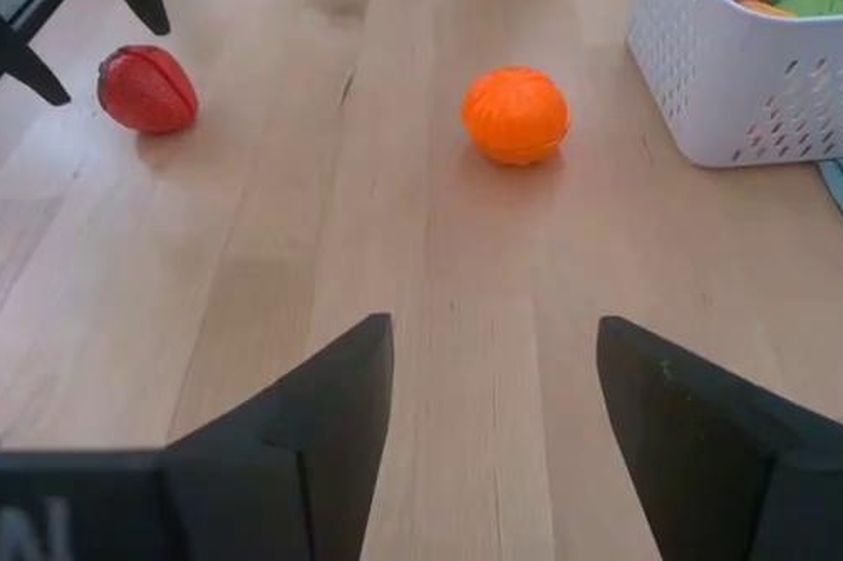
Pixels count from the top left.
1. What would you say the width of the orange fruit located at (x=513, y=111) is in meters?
I'd put it at 0.048 m.
